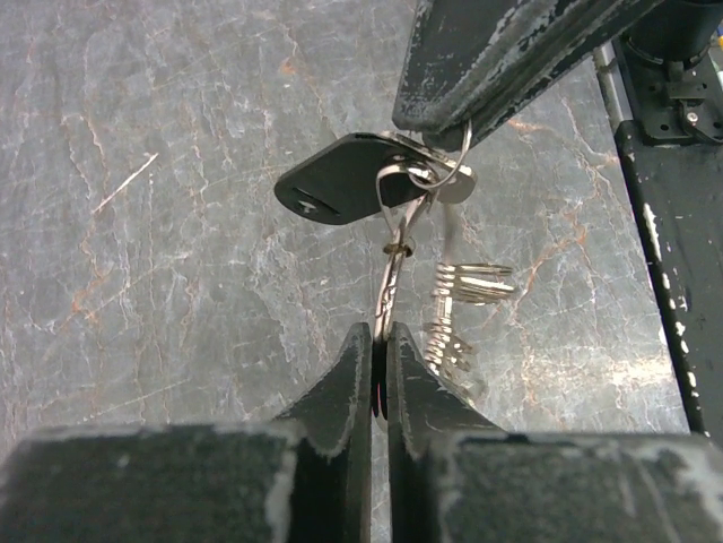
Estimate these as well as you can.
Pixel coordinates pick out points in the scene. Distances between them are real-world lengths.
point-to-point distance the spot at pixel (482, 207)–the spot at pixel (70, 242) ... 31.3 cm
line length the spot at pixel (580, 234) to the spot at pixel (287, 316) ... 21.4 cm
the spot at pixel (295, 26) distance to camera ... 45.8 cm
the spot at pixel (580, 234) camera distance ... 34.1 cm
